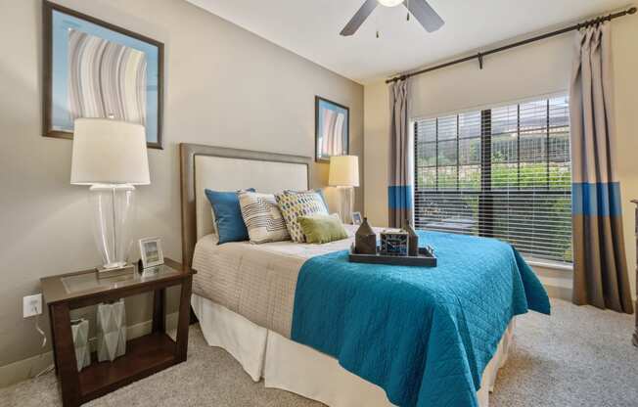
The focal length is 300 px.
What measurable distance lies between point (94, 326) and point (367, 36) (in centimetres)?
334

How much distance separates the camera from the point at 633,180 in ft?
8.55

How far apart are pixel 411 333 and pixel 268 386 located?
100cm

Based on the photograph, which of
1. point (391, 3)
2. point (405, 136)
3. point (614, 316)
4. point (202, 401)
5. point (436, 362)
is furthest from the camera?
point (405, 136)

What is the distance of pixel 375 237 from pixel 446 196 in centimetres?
253

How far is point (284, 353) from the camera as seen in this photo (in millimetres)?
1635

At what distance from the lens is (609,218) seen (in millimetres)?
2604

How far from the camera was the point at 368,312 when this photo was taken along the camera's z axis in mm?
1215

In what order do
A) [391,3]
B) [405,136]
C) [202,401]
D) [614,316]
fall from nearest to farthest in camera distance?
1. [202,401]
2. [391,3]
3. [614,316]
4. [405,136]

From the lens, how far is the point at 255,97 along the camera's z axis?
9.80 ft

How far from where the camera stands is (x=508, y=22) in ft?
9.20

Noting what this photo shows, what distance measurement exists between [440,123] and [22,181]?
156 inches

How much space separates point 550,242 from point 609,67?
165 cm

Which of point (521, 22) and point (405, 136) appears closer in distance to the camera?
point (521, 22)

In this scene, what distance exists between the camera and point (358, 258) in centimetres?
154

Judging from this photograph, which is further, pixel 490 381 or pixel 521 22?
pixel 521 22

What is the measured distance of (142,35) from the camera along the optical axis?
7.18 feet

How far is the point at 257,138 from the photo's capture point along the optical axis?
3.01 m

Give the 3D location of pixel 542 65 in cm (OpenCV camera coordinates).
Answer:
(223, -138, 300)

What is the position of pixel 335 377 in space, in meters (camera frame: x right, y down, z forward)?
(0.08, 0.83, 1.44)

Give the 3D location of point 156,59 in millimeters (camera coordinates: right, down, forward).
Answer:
(-1217, -1078, 2250)

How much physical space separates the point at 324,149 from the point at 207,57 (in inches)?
65.8
